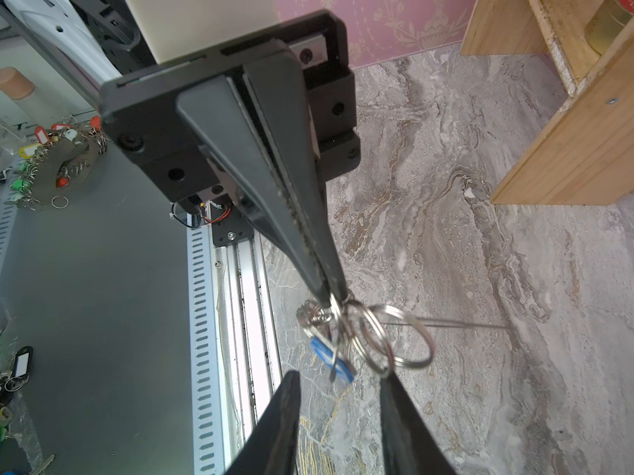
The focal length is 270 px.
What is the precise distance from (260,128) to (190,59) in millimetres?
41

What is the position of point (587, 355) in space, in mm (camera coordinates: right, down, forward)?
(381, 156, 350)

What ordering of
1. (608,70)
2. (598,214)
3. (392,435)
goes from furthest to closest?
1. (598,214)
2. (608,70)
3. (392,435)

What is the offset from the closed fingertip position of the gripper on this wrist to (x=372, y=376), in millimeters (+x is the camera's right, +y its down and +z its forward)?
(74, 137, 285)

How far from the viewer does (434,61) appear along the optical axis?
0.610m

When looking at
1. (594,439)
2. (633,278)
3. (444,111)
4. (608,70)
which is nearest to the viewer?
(608,70)

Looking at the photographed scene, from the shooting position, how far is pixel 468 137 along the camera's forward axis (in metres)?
0.514

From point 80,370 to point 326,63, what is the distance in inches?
21.65

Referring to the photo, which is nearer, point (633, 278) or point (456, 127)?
point (633, 278)

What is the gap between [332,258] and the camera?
7.9cm

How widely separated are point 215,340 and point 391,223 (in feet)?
1.108

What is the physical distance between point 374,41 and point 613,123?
538 millimetres

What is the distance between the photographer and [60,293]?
1.630 feet

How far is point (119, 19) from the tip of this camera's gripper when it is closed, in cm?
25.0

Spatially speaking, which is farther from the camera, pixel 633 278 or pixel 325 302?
pixel 633 278

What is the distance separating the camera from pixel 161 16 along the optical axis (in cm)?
9.5

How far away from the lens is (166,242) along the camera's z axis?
50.9cm

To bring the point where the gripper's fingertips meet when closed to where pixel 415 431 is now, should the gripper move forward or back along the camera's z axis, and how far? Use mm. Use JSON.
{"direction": "back", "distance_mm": 29}

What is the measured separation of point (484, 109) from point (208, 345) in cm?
67.4

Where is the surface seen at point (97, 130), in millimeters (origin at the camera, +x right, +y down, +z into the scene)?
(-486, -225, 632)

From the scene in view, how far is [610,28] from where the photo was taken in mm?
261

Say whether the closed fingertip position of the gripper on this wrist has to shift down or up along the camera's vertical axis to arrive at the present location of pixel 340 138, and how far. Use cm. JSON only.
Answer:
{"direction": "up", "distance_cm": 9.8}

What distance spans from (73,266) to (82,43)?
1.220ft

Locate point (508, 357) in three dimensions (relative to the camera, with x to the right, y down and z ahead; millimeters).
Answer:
(275, 160, 363)

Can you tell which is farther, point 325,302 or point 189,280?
point 189,280

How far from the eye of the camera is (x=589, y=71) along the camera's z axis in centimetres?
27.1

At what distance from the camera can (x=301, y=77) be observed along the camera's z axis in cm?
9.5
